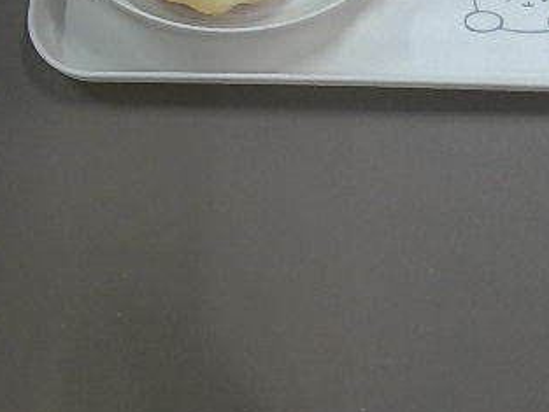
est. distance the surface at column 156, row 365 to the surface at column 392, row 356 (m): 0.10
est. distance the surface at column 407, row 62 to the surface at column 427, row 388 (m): 0.16
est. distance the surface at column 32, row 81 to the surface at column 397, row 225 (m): 0.19
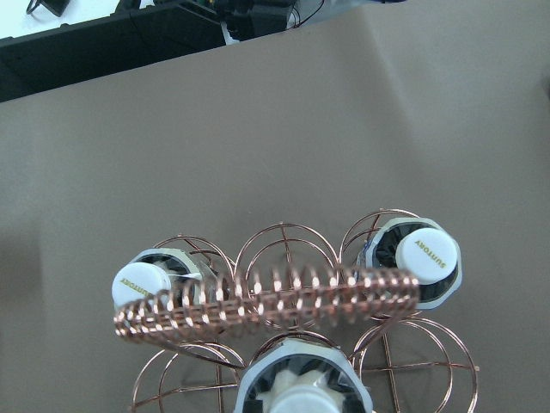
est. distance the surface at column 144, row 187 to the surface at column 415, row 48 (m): 0.39
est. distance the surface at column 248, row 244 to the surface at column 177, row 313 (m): 0.27
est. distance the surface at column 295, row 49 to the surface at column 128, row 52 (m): 0.24
